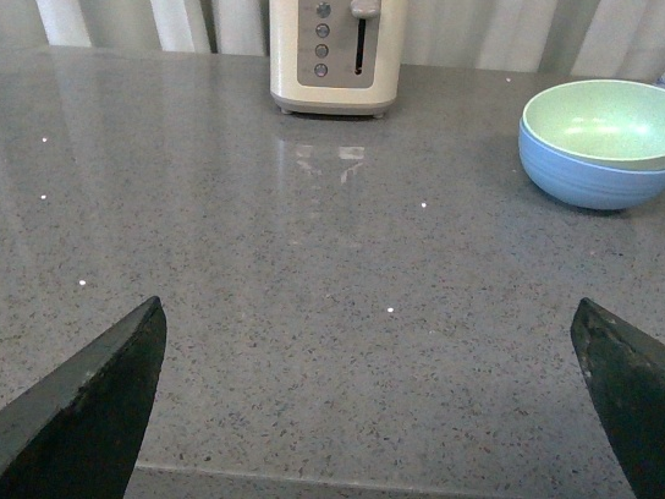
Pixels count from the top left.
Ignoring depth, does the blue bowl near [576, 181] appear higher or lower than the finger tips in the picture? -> higher
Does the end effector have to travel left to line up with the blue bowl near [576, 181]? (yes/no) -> no
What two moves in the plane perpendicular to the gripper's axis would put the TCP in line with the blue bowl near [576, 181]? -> 19.4 centimeters right, 10.0 centimeters down
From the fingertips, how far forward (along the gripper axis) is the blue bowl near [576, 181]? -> 26.5 centimeters
